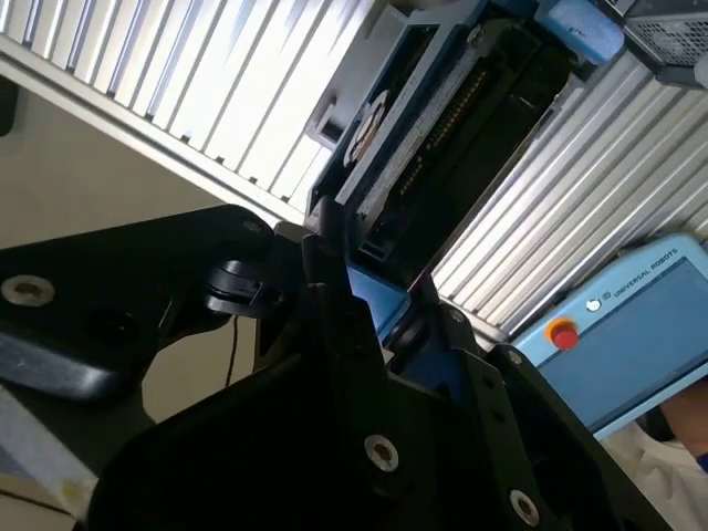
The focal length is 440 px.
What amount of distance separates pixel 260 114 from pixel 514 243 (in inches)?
12.61

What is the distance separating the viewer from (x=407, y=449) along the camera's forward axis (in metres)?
0.068

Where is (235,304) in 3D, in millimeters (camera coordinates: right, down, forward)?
(-28, 9, 103)

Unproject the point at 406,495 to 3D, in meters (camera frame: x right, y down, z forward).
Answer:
(0.008, 0.034, 0.064)

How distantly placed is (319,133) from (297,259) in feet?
1.164

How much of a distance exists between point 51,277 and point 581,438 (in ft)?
0.350

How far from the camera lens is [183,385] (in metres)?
1.260

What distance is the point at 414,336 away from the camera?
0.417 ft

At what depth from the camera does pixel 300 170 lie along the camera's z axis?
0.473 m

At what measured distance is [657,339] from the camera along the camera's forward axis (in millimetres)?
536

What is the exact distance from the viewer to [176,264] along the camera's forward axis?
8.7 centimetres

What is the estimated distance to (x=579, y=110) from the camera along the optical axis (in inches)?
17.44

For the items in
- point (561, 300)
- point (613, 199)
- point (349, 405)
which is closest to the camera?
point (349, 405)

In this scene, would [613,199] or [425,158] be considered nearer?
[425,158]

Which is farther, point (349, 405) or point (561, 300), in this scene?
point (561, 300)

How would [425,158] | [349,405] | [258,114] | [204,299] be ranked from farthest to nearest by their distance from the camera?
[258,114], [425,158], [204,299], [349,405]

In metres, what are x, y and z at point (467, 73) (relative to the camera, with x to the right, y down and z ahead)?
(0.032, -0.054, 0.122)

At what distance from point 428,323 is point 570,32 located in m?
0.085

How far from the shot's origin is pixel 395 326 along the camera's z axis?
0.451 ft

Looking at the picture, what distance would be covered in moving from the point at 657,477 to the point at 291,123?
1.107m

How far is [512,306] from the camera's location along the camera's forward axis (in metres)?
0.558

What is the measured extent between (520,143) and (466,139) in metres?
0.015

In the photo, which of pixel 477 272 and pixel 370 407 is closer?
pixel 370 407
